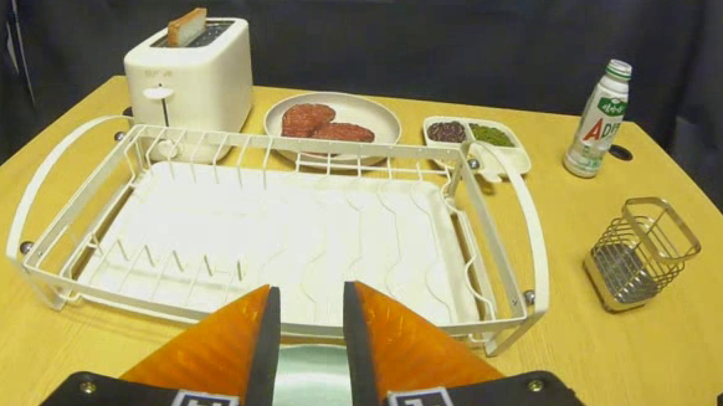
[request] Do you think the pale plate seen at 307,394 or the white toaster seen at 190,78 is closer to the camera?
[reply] pale plate
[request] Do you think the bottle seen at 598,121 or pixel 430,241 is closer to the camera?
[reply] pixel 430,241
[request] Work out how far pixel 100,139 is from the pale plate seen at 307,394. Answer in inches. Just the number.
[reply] 19.1
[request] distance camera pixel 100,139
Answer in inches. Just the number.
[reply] 19.4
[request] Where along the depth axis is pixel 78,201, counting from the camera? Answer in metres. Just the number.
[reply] 0.297
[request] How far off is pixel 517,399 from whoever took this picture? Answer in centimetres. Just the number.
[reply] 7.5
